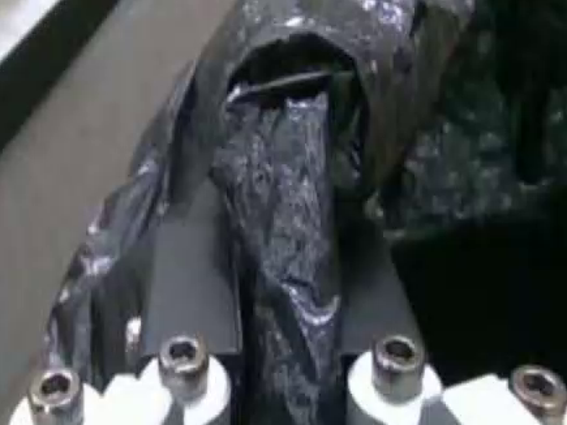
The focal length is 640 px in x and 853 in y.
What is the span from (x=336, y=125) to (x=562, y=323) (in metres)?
0.138

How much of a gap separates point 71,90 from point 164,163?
0.469 m

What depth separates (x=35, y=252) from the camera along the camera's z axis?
0.574m

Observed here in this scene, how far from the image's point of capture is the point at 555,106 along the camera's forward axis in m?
0.190

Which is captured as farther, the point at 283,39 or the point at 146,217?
the point at 146,217

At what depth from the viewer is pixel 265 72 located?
112mm

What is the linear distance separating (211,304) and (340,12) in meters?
0.044

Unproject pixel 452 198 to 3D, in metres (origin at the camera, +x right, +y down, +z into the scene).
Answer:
(0.047, -0.003, 0.190)

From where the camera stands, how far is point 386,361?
96 mm

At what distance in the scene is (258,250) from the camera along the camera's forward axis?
0.342ft

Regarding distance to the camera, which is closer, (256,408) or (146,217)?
(256,408)

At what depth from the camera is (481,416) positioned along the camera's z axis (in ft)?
0.272

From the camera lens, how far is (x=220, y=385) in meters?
0.096

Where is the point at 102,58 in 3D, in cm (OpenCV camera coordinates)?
(-17.8, -11.3, 60.4)

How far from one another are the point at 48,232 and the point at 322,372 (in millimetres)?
539

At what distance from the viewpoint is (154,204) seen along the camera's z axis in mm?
144

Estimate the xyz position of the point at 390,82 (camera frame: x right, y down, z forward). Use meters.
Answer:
(0.018, -0.017, 0.112)

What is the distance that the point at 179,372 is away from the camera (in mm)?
93

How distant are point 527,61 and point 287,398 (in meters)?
0.115

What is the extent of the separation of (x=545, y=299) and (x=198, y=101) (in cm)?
13.4
